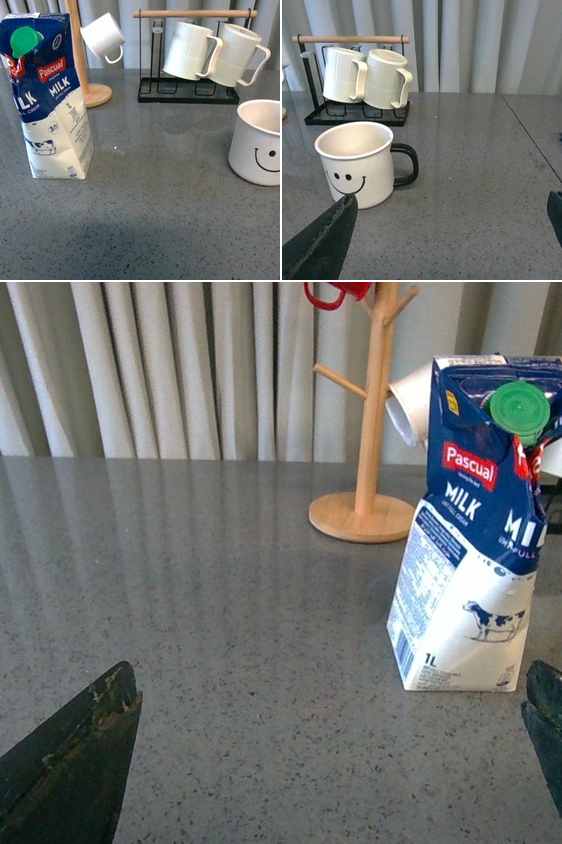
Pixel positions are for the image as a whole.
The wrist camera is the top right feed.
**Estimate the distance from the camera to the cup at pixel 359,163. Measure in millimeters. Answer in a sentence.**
I'd say 261mm.

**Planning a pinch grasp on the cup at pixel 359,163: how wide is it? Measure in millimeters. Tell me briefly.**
Somewhere near 106mm.

